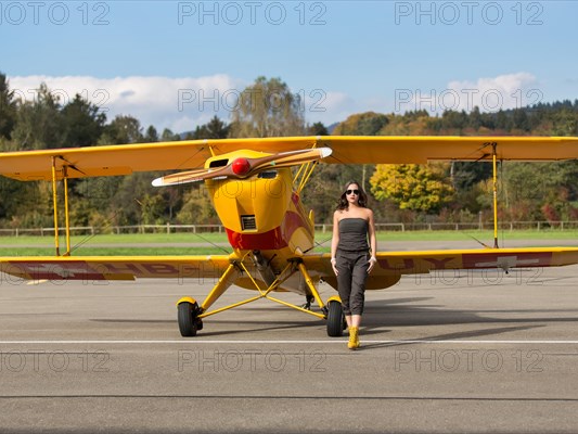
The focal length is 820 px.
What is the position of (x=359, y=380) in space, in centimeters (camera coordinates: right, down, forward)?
(57, 133, 670)

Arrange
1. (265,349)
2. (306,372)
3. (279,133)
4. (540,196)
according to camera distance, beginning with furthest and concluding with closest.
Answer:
(279,133) > (540,196) > (265,349) > (306,372)

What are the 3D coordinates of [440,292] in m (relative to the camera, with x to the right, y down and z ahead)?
(3.02, 1.50, 16.41)

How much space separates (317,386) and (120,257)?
5.68 meters

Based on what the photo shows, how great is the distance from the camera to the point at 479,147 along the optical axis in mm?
11524

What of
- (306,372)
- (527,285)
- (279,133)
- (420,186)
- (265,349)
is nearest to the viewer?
(306,372)

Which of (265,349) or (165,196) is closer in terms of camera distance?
(265,349)

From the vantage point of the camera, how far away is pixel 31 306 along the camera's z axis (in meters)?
14.0

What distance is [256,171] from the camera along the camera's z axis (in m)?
9.31

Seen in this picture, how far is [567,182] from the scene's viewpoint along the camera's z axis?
6463cm

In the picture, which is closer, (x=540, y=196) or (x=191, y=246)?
(x=191, y=246)

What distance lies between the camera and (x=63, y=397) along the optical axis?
6154mm

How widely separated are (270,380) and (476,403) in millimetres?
1758

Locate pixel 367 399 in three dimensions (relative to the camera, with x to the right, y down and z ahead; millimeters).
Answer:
(564, 1319, 5957)

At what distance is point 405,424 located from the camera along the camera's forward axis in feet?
17.2

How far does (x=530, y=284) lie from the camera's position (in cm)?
1769

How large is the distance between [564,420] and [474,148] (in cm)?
670

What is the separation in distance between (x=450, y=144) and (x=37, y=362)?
20.6 ft

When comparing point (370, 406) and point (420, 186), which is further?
point (420, 186)

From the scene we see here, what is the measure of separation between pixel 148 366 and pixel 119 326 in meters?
3.54

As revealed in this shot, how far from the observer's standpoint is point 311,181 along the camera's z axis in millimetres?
40414

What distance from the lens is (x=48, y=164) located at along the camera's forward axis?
12502mm

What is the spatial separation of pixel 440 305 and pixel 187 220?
136 feet
